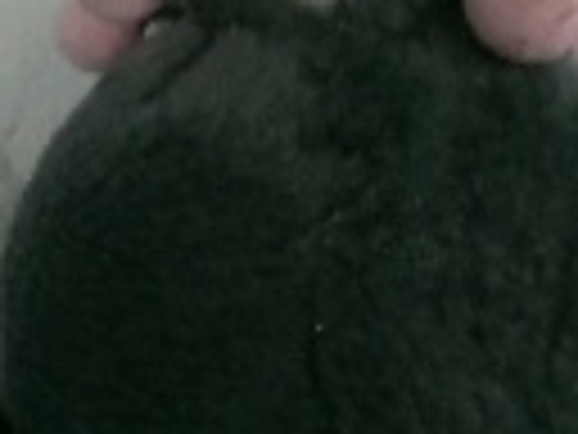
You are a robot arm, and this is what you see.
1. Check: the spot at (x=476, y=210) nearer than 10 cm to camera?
Yes
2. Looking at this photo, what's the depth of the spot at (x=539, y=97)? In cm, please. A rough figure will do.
8
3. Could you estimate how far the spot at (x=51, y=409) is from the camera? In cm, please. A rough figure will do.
8
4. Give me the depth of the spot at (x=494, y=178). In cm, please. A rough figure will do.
8
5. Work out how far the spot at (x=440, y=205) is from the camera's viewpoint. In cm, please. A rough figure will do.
8
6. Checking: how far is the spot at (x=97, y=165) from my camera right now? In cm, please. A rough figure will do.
8
